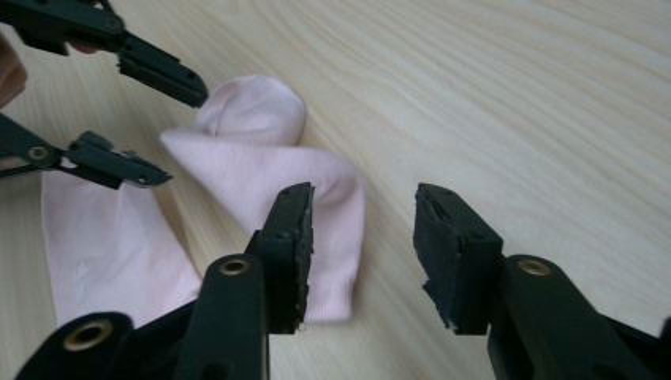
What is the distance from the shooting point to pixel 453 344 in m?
0.136

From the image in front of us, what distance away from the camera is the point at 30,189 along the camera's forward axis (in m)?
0.236

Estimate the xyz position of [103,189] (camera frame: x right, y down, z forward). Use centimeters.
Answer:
(-14.7, -0.1, 21.7)

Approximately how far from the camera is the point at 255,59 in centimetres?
23.2

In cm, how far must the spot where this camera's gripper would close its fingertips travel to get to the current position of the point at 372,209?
5.5

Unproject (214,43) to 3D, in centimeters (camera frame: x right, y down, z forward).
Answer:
(-8.7, -10.8, 25.0)

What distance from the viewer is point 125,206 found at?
19.6 centimetres

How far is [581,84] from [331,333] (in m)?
0.166

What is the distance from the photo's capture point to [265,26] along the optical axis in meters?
0.243

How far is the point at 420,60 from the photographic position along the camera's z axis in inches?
7.69

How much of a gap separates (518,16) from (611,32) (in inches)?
1.77

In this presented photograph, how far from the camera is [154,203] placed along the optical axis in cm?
19.3

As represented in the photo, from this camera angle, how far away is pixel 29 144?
0.131 meters

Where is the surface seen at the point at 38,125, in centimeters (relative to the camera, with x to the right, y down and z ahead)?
(-23.0, -5.1, 26.5)

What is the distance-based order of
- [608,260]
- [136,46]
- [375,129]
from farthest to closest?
[375,129] → [136,46] → [608,260]

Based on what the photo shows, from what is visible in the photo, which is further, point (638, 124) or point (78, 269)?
point (78, 269)

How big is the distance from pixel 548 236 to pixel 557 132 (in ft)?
0.169

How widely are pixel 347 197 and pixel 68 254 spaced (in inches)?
6.83

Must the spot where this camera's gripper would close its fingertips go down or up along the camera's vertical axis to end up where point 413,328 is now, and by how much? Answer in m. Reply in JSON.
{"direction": "down", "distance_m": 0.049}

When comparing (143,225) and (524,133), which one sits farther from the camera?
(143,225)

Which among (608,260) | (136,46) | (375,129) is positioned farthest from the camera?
(375,129)

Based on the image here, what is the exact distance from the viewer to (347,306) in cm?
14.6

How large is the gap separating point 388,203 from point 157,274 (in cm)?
12.1

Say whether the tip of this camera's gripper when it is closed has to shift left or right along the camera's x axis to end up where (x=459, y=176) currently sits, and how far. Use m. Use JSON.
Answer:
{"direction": "right", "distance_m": 0.050}

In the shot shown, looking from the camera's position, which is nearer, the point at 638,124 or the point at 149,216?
the point at 638,124

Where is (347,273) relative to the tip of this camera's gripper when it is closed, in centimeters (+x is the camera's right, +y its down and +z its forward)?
(-0.3, 2.7, 3.4)

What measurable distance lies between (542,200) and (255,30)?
0.211 meters
